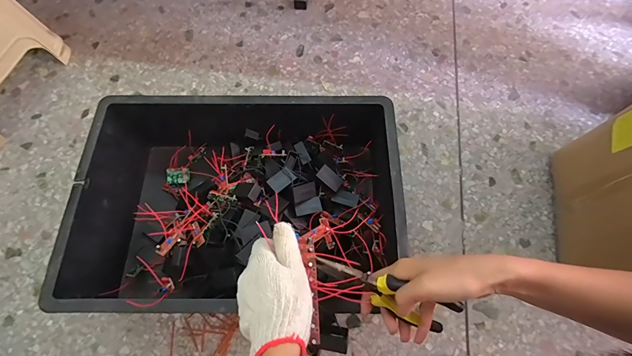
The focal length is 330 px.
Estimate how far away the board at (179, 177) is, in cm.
67.8
